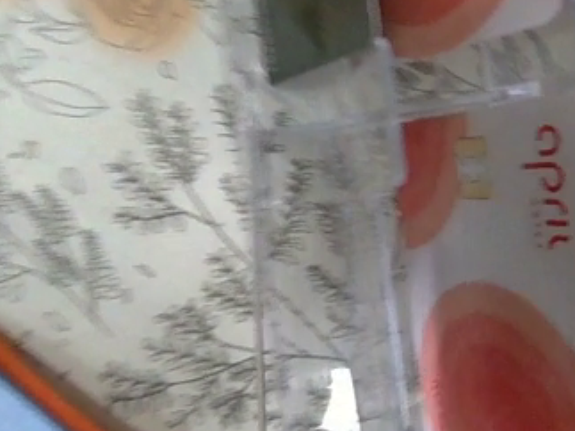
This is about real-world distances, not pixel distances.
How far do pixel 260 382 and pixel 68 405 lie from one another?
49 mm

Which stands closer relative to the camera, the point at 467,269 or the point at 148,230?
the point at 467,269

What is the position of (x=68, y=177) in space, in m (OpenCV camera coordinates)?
(-0.056, -0.010, 0.175)

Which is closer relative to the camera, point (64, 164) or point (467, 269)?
point (467, 269)

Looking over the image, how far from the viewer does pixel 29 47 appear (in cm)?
17.2

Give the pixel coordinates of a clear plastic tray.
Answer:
[485, 75]

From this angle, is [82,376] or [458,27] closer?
[458,27]

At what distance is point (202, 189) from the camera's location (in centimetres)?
17.6

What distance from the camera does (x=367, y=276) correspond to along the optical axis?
0.179 metres

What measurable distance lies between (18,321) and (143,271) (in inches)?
1.41

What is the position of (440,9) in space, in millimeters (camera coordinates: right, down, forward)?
(26, -35, 120)

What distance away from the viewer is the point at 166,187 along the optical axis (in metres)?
0.176

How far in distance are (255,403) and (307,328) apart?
24 millimetres

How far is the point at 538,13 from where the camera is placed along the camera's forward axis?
0.103 meters

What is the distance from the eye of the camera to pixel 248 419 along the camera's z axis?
18.2 cm

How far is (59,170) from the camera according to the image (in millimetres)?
175

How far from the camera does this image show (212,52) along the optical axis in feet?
0.568

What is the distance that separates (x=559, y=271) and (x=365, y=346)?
0.077 metres

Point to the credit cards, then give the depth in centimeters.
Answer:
(520, 414), 12.5 centimeters
